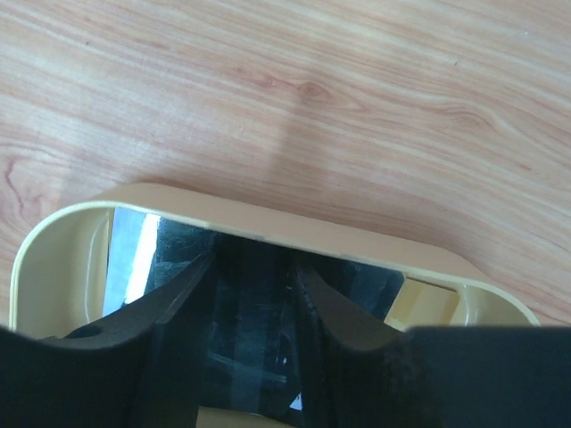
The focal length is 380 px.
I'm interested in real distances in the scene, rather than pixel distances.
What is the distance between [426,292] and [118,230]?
13.1 cm

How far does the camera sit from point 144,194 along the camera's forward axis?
135mm

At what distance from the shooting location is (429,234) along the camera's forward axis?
0.169m

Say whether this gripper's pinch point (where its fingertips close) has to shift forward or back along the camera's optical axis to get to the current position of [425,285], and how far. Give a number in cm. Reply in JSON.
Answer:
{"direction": "forward", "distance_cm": 1.9}

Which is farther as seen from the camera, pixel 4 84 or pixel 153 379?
pixel 4 84

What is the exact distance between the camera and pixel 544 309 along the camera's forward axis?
178 mm

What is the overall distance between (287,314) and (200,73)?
0.103 meters

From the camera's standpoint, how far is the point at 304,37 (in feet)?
0.483

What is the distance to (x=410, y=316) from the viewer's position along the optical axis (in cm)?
17.1

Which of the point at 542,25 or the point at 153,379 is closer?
the point at 153,379

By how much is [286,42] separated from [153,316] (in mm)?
114

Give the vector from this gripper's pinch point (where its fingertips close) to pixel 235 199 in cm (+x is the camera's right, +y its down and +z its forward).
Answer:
(-0.8, -2.5, 1.6)

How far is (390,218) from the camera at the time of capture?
0.167 meters

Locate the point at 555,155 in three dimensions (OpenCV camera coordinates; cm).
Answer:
(10.9, -2.4, 16.0)

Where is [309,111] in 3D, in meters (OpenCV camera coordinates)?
(0.009, -0.041, 0.155)

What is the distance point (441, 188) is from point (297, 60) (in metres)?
0.079

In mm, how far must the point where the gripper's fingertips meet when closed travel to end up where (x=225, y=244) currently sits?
12

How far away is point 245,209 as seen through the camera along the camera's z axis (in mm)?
148

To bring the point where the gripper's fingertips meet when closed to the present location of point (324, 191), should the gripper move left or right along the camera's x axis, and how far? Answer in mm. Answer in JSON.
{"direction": "right", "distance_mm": 30}

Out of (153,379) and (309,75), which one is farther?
(309,75)

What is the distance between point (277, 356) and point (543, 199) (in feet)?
0.426

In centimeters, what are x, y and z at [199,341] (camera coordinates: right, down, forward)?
(-2.7, 3.9, 11.7)

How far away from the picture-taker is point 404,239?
0.164m

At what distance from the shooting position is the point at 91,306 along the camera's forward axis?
0.165 m

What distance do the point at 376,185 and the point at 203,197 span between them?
71 mm

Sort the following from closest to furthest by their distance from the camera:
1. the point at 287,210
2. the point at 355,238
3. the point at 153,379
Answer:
the point at 153,379, the point at 355,238, the point at 287,210

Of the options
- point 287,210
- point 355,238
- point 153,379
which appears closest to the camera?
point 153,379
